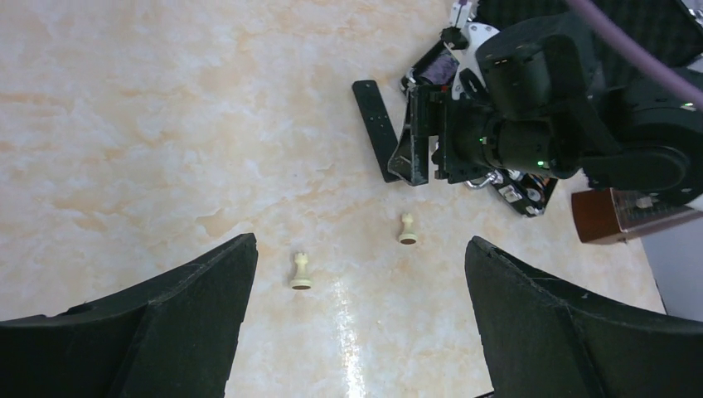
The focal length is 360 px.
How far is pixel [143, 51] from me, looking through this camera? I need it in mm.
I'd estimate 402 mm.
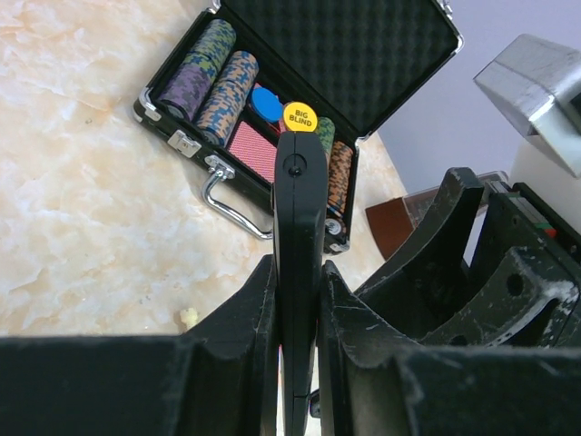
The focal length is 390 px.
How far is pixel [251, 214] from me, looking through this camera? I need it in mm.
I'd estimate 462 mm.
